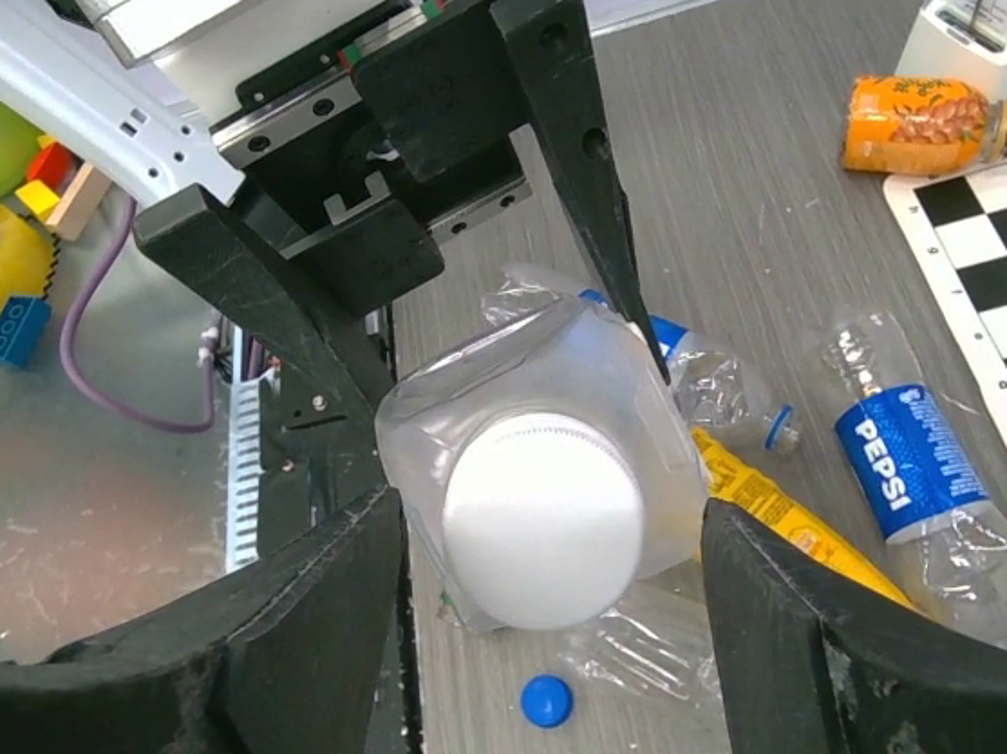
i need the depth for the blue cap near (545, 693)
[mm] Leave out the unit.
466
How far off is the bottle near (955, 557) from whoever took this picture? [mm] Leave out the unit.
412
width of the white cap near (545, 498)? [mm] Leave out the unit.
38
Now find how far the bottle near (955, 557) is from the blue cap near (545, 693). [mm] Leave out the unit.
242
